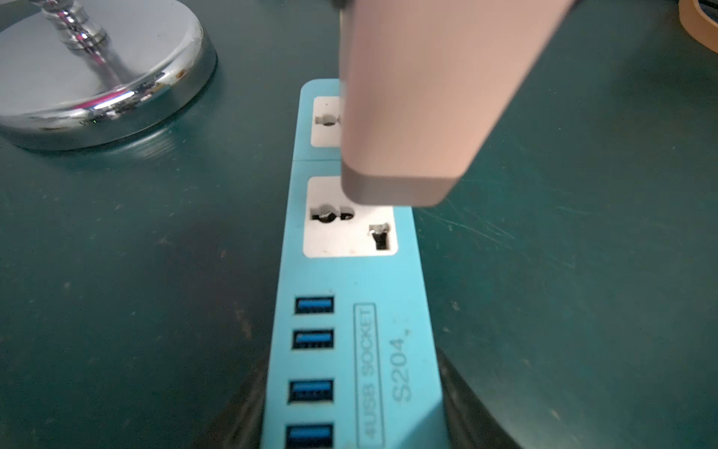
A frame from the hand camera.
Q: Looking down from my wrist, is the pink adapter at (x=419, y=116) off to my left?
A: Nope.
